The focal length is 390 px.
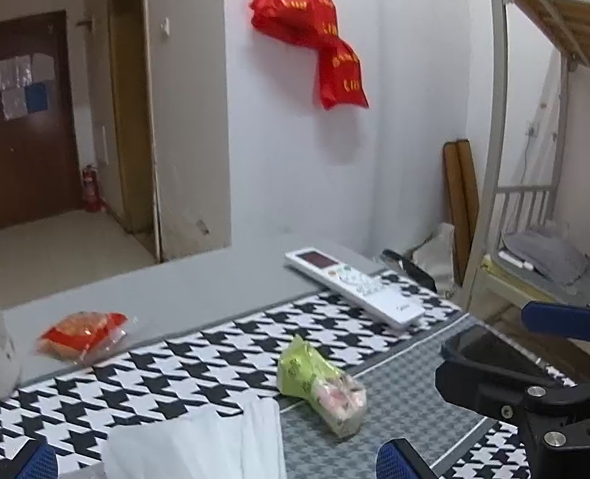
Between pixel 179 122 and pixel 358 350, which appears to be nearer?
pixel 358 350

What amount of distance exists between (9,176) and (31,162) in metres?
0.246

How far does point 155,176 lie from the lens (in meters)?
1.997

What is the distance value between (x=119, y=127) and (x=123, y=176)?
361mm

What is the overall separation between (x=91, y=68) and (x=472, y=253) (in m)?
3.213

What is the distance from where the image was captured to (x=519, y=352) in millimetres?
342

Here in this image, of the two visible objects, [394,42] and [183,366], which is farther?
[394,42]

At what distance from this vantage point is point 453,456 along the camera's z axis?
9.20 inches

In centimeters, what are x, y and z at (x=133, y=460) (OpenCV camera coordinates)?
(-9.2, 12.7, 18.4)

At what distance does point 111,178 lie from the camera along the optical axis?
2881 mm

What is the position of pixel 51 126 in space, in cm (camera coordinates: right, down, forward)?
(-214.9, -118.7, 300.8)

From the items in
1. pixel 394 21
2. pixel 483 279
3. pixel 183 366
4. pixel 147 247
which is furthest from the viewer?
pixel 147 247

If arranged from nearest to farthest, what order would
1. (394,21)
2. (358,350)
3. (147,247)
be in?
1. (358,350)
2. (394,21)
3. (147,247)

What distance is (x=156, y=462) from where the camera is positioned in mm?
185

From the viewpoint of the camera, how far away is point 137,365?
0.982 ft

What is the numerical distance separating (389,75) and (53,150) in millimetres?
2991

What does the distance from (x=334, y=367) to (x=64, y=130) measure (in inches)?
146.55

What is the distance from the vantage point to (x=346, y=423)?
240 millimetres

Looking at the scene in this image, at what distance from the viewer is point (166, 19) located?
150.5 cm

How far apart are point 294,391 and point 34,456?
8.55 inches

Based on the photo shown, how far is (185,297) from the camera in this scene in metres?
0.416

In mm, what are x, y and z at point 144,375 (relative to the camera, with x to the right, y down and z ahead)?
(-124, 111, 289)

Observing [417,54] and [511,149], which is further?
[511,149]
